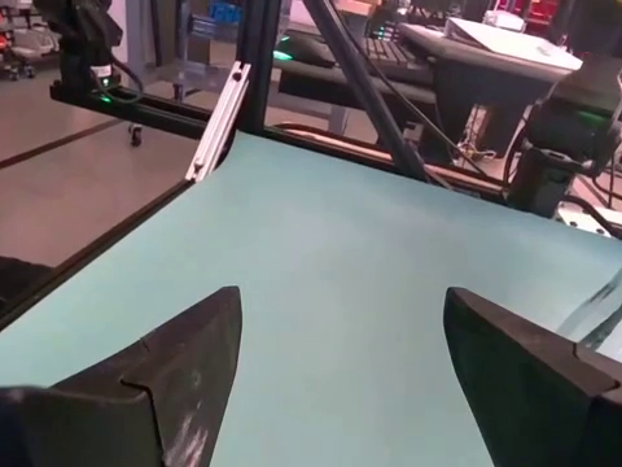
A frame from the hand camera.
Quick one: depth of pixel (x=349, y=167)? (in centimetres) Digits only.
52
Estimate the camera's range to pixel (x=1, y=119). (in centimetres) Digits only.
261
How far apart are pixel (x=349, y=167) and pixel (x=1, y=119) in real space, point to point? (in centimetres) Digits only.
297
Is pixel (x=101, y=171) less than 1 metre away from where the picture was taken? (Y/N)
N
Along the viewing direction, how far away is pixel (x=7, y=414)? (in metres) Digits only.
0.04
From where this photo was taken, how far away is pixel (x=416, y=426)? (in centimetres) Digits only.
24
